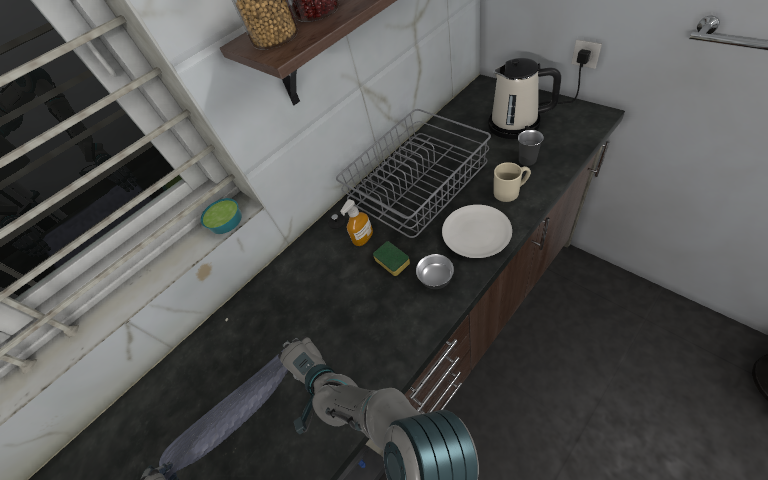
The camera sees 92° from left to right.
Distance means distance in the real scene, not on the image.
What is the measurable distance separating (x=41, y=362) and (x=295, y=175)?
78.3cm

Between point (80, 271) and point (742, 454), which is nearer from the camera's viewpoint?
point (80, 271)

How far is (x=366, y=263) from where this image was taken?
1.128 m

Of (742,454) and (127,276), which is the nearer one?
(127,276)

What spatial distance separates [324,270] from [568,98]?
1107 mm

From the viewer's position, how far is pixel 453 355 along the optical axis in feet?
4.126

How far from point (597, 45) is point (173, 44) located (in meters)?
1.233

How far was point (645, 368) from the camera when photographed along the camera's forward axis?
1545mm

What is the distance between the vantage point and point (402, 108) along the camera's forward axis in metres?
1.342

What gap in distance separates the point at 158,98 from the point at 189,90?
0.149 m

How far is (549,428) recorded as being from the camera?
1.484 meters

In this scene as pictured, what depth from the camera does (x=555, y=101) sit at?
1.264 metres

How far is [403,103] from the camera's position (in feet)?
4.376

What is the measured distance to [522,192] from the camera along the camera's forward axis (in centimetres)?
117.5

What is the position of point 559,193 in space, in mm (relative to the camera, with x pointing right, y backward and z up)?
(539, -1148, 143)

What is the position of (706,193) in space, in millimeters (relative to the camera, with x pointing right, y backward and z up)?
(1131, -1310, 163)

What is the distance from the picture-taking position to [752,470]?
4.243 feet

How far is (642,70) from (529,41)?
0.390 m

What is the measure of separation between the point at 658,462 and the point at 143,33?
1.999 meters

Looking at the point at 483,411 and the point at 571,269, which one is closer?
the point at 483,411

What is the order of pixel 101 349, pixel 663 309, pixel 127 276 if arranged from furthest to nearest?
pixel 663 309 → pixel 127 276 → pixel 101 349

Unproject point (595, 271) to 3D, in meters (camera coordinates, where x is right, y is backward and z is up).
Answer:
(1.044, -1.843, -0.155)

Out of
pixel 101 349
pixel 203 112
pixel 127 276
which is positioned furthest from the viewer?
pixel 127 276
